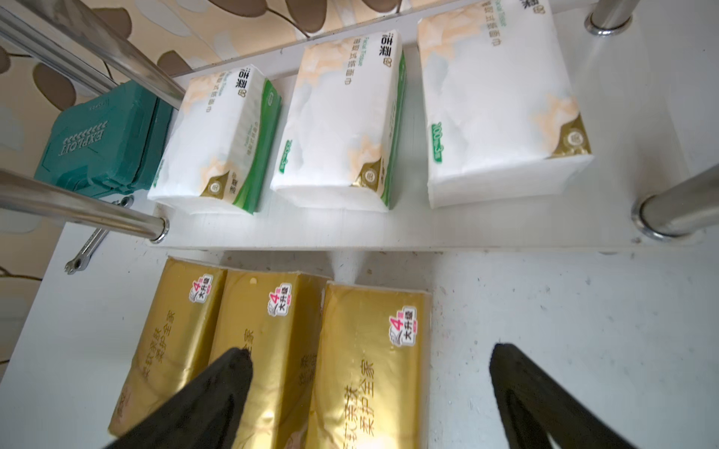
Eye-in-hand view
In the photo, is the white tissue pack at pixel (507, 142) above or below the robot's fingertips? In the photo, the white tissue pack at pixel (507, 142) is above the robot's fingertips.
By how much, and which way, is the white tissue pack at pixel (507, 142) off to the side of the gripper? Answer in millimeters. It's 81 millimeters to the right.
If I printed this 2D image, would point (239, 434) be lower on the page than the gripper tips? Yes.
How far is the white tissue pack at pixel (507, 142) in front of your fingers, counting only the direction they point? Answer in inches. About 3.4 inches.
